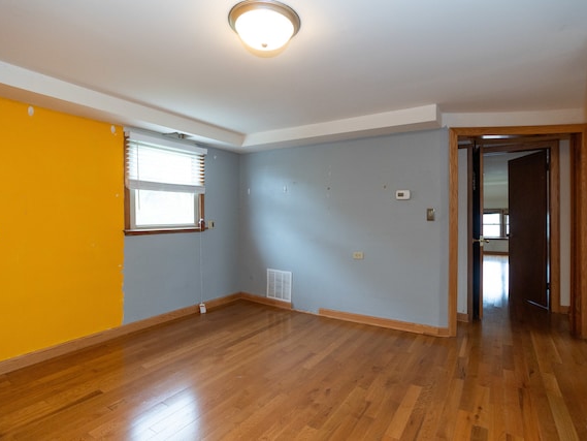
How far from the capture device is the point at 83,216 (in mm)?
3208

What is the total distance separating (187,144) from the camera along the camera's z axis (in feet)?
13.4

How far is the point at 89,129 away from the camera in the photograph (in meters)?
3.23

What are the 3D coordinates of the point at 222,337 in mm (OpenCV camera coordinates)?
(-750, 1239, 3414)

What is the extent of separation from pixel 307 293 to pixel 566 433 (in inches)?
112

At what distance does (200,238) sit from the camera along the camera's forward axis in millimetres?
4362

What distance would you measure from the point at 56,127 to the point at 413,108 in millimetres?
3375

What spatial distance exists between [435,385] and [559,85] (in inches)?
103

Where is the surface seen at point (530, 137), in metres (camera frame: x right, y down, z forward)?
(2.71, -0.94, 3.51)

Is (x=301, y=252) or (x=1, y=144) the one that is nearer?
(x=1, y=144)

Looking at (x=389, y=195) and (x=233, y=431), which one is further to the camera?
(x=389, y=195)

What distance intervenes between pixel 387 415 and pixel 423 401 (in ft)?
1.09

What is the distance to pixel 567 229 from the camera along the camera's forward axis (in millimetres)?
4012

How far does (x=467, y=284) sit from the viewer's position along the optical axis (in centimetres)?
372

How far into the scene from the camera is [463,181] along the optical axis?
3742mm

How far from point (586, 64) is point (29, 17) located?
11.6 ft

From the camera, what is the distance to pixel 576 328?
10.6 ft

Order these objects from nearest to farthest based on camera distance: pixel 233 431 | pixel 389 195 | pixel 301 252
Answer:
pixel 233 431 → pixel 389 195 → pixel 301 252

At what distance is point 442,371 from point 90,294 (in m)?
3.36

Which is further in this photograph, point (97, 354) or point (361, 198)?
point (361, 198)

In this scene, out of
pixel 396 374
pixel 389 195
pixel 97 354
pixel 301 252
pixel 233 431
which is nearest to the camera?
pixel 233 431

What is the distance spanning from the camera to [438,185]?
3.34 meters

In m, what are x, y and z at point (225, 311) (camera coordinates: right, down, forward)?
(-0.91, 1.23, 4.35)
